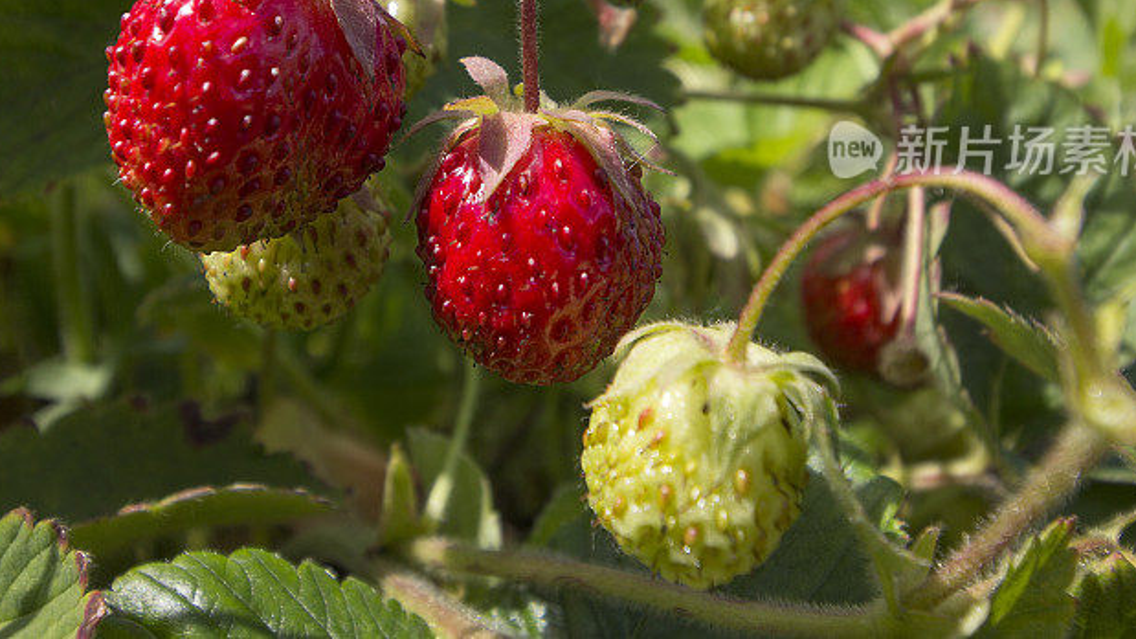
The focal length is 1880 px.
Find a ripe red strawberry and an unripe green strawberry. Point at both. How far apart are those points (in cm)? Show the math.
Ripe red strawberry: pixel (534, 239), depth ~ 15.2 cm
Unripe green strawberry: pixel (700, 450), depth ~ 14.2 cm
Gap in the image plane ~ 2.0 cm
Depth gap = 15.2 - 14.2 = 1.0 cm
Straight-line distance = sqrt(gap in the image plane**2 + depth gap**2) = sqrt(2.0**2 + 1.0**2) = 2.2 cm
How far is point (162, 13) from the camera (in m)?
0.15
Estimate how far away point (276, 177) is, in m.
0.15
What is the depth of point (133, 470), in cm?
18.3
